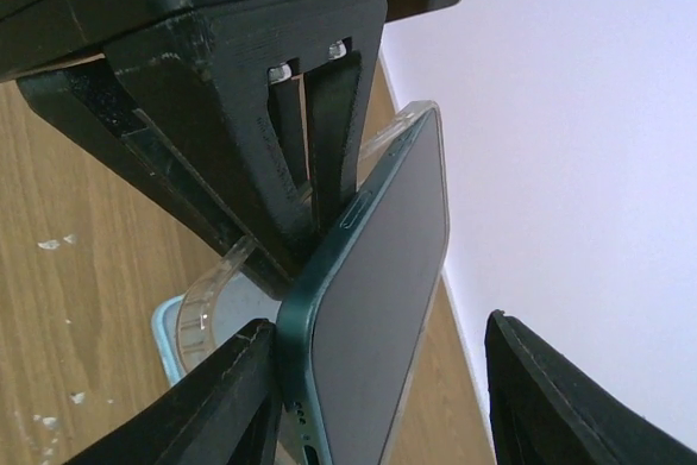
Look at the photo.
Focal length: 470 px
The range from the camera to the dark green phone at x=385, y=253 is 13 centimeters.
